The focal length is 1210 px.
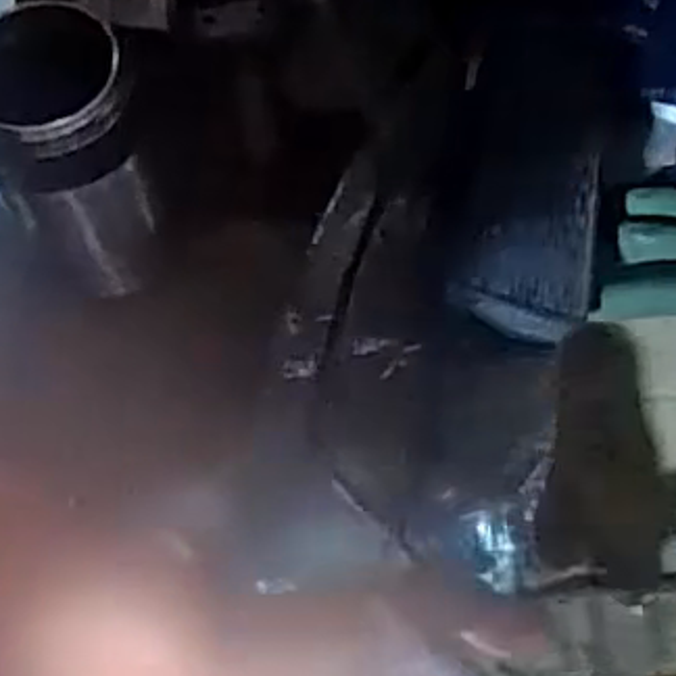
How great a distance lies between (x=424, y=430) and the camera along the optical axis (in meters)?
0.587

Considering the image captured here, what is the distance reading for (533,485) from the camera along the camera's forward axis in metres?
0.568

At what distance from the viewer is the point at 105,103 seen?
536mm

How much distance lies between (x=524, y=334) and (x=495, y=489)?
0.255 ft

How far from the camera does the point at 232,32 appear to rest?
71.4cm

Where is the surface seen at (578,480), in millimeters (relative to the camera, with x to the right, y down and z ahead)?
(118, 70, 588)

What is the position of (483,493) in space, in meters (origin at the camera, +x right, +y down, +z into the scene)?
(0.068, 0.073, 0.567)

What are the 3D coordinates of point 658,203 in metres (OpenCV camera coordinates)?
(0.169, -0.071, 0.626)

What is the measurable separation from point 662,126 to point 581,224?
0.116 metres

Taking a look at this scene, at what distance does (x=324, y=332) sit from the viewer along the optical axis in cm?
61.3

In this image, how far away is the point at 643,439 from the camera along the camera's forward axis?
1.984 feet

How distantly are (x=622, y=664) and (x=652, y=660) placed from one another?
0.014 m

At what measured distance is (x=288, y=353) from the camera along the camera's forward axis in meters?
0.612

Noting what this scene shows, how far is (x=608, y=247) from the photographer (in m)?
0.639

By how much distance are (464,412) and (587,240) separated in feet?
0.346

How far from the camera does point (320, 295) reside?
622 mm

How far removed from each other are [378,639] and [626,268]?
0.276 meters

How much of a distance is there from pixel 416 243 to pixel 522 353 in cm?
8.3
